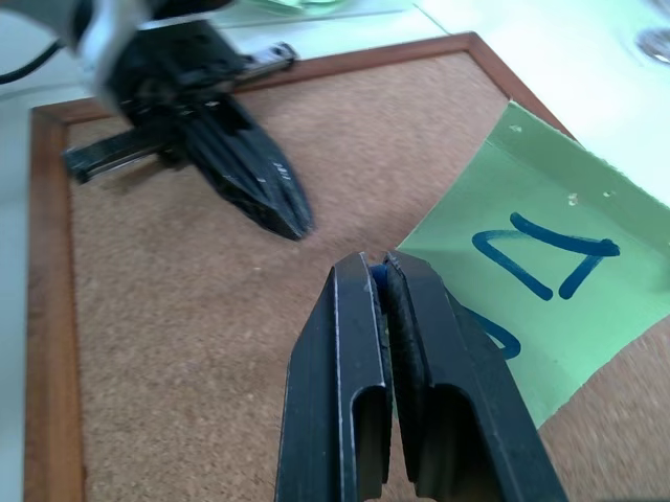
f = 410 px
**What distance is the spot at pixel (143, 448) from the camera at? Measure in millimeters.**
The spot at pixel (143, 448) sits about 145 mm away.

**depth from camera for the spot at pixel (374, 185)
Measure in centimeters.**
About 22.2 cm.

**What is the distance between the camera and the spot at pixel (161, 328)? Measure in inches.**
Approximately 6.7 in.

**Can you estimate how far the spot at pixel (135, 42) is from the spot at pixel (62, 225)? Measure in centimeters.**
I get 9.0 cm.

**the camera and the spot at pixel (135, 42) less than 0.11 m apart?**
No

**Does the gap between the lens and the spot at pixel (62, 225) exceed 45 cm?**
No

